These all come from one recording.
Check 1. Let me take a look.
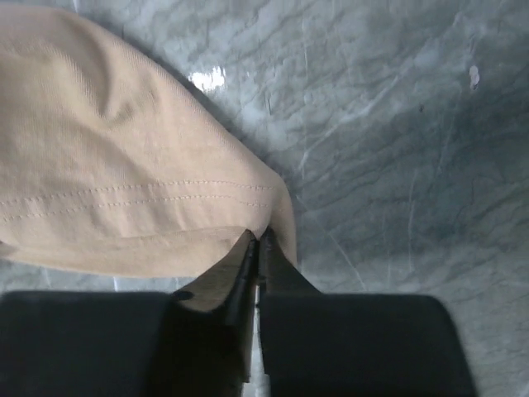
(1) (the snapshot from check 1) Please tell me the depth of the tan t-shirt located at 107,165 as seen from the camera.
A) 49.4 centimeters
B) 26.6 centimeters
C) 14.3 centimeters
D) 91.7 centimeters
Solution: C)
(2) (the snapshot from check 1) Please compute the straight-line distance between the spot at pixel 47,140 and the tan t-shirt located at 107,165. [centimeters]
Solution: 2.9 centimeters
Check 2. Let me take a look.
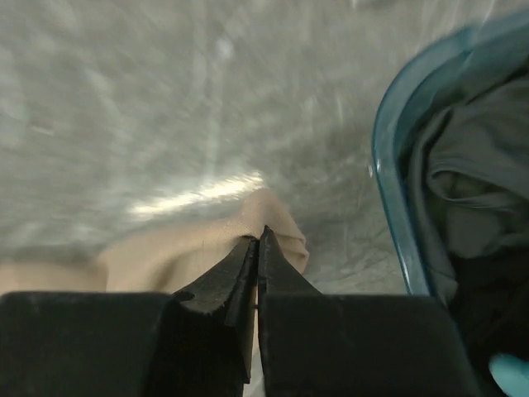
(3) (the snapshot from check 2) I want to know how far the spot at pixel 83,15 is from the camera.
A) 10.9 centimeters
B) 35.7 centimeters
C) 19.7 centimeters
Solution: B)
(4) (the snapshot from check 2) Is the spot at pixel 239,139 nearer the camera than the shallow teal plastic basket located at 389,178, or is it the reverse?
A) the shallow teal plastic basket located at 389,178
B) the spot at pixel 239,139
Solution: A)
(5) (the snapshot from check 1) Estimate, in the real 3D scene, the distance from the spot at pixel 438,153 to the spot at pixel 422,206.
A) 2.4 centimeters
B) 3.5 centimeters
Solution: A)
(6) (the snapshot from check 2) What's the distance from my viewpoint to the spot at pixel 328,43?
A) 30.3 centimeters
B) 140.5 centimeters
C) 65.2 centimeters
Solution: A)
